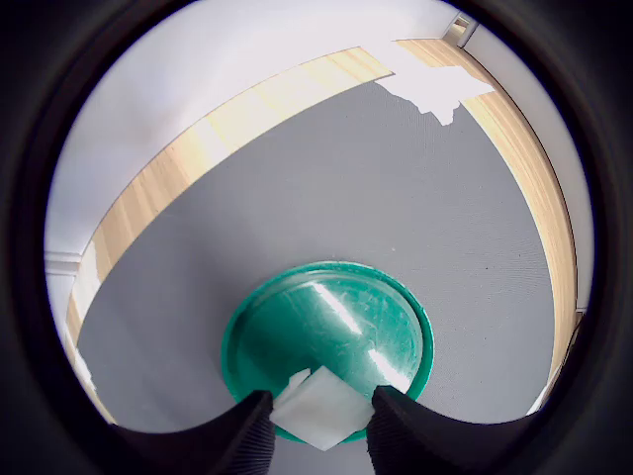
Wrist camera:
Operator: What's the distance from my viewpoint to the green lid at [326, 327]?
A. 1.1 cm
B. 4.8 cm
C. 10.3 cm
D. 2.3 cm
Robot: C
Operator: Note to self: check how much farther the spot at [481, 76] is from the camera than the spot at [387, 261].
A. 2.4 cm
B. 3.5 cm
Robot: A
Operator: What's the distance from my viewpoint to the spot at [190, 188]?
A. 24.1 cm
B. 16.2 cm
C. 11.0 cm
D. 7.4 cm
Robot: C
Operator: Length of the straight line joining the green lid at [326, 327] and the spot at [387, 261]?
A. 3.5 cm
B. 2.1 cm
Robot: A
Operator: In this photo, does the spot at [365, 273] lie less than 14 cm from the point the shot was taken from?
A. No
B. Yes
Robot: B
Operator: Now find how far the spot at [296, 216] is from the spot at [327, 262].
A. 1.1 cm
B. 2.3 cm
Robot: B
Operator: How far are the spot at [365, 273] and the spot at [481, 76] from each other?
A. 20.1 cm
B. 9.6 cm
Robot: A
Operator: Let me check the distance from the spot at [530, 240] to the spot at [190, 188].
A. 9.9 cm
B. 19.2 cm
Robot: B
